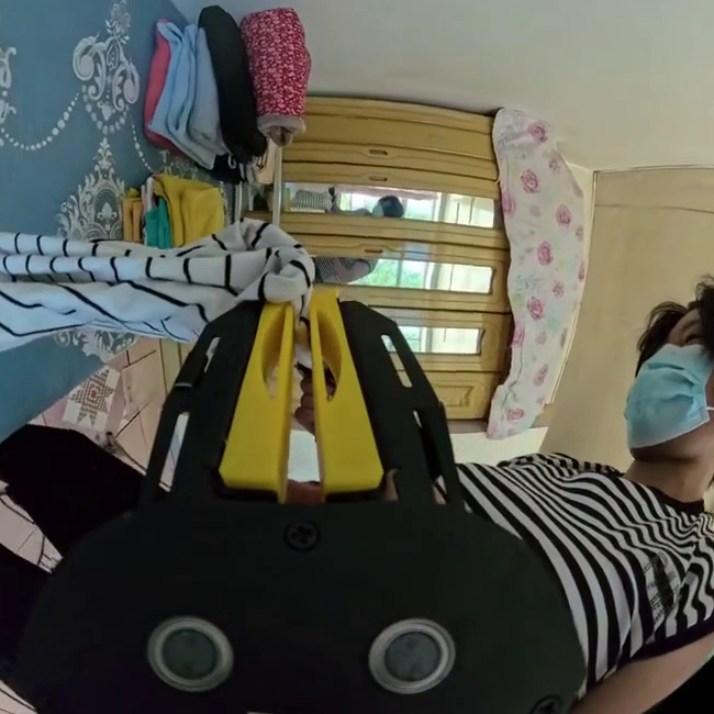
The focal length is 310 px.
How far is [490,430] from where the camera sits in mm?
2434

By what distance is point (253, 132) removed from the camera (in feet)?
2.367

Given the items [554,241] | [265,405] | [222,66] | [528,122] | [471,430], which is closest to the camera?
[265,405]

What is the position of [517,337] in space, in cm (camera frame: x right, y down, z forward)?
(117.8, -10.1, 212.3)

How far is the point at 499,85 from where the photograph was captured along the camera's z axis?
3.560 ft

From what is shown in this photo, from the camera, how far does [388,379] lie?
0.294 ft

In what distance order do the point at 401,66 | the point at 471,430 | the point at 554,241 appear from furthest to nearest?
the point at 471,430, the point at 554,241, the point at 401,66

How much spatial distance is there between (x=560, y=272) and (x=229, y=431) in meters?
2.486

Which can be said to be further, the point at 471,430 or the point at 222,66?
the point at 471,430

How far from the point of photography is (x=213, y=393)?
7.7 centimetres

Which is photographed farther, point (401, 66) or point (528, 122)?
point (528, 122)

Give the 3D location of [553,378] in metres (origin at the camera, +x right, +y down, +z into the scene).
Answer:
(1.597, 0.227, 2.290)

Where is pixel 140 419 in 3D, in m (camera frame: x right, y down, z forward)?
(-1.345, 0.452, 1.639)

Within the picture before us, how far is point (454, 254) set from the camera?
191.6 cm

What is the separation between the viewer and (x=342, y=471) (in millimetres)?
70

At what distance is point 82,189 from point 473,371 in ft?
7.953

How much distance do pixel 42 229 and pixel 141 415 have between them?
1674 millimetres

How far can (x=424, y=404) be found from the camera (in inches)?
3.38

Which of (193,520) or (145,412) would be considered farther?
(145,412)

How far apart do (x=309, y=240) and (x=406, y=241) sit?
24.39 inches

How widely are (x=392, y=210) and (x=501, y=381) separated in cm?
151.3

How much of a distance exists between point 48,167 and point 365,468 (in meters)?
0.658

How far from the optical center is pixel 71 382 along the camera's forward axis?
1.484 ft
